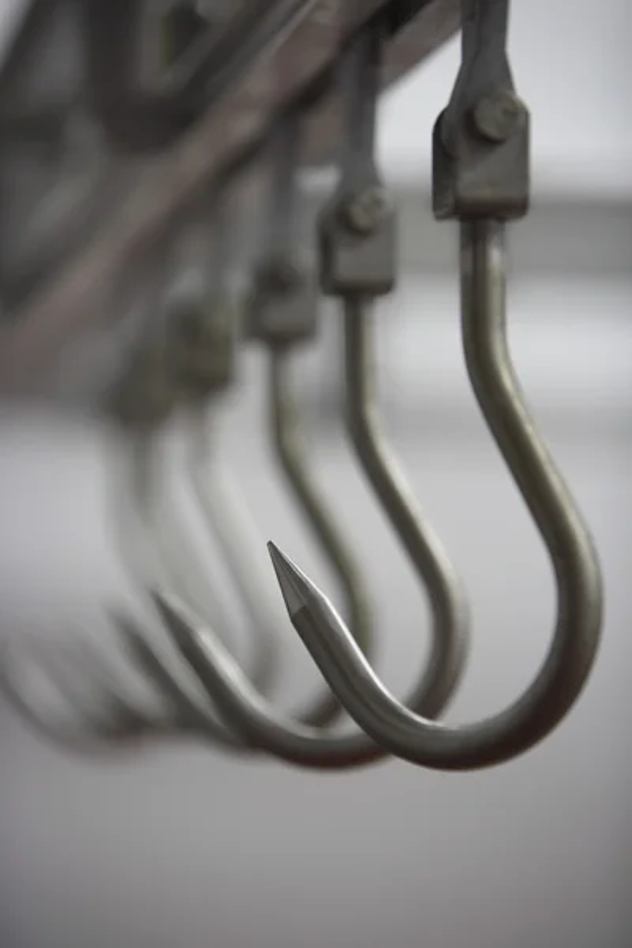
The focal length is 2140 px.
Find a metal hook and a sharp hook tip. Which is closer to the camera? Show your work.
Metal hook: at (288, 729), depth ≈ 59.0 cm
Sharp hook tip: at (291, 582), depth ≈ 52.4 cm
Depths: 52.4 < 59.0
Closer to the camera: sharp hook tip
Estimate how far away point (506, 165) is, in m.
0.511
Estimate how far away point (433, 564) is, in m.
0.594
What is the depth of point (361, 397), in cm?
60.8
